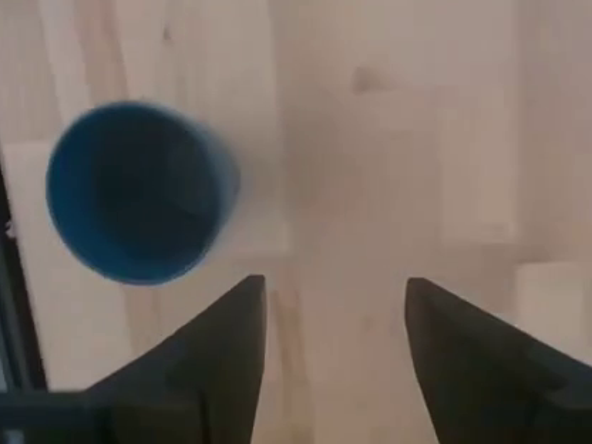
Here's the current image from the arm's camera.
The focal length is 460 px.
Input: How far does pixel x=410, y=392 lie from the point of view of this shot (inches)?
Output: Approximately 13 in.
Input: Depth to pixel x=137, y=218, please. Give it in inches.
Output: Around 11 in.
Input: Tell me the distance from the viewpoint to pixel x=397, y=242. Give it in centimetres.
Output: Somewhere near 30 cm.
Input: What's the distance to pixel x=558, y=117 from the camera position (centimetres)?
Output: The camera is 28 cm from pixel x=558, y=117.
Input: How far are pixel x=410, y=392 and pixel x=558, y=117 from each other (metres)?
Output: Looks like 0.20 m.
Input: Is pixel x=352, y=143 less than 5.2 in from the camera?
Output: No.
